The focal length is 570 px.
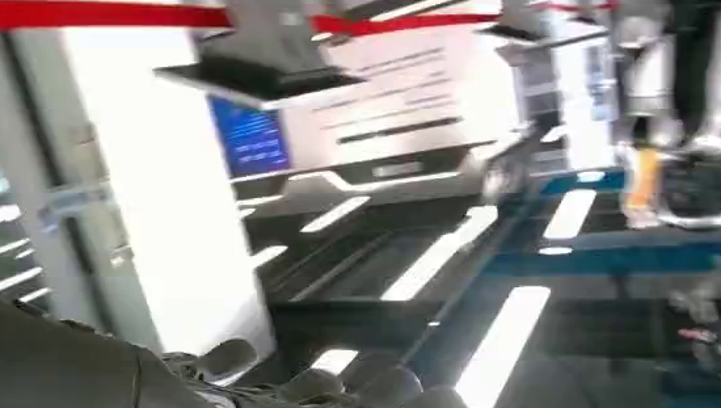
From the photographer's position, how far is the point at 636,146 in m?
1.72

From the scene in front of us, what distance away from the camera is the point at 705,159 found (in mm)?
1775

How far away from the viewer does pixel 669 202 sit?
6.009 ft

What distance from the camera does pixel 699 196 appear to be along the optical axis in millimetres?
1814
